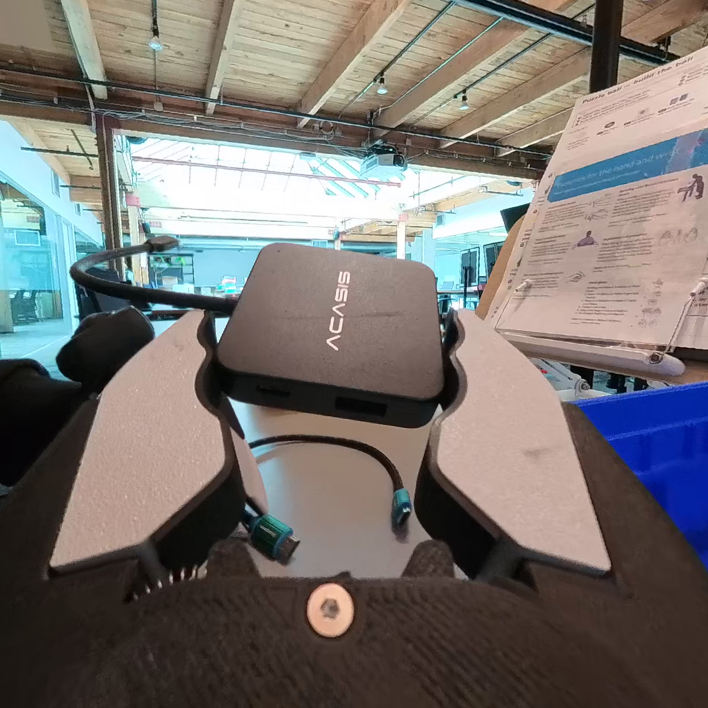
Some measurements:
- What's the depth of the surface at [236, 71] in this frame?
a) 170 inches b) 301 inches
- a
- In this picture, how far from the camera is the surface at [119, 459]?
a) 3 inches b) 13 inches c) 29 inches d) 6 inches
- a
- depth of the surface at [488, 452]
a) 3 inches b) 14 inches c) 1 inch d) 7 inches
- a
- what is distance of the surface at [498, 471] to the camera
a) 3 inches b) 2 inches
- a
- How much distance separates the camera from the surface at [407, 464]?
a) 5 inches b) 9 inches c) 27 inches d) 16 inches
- d
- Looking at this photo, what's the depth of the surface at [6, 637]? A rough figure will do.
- 2 inches
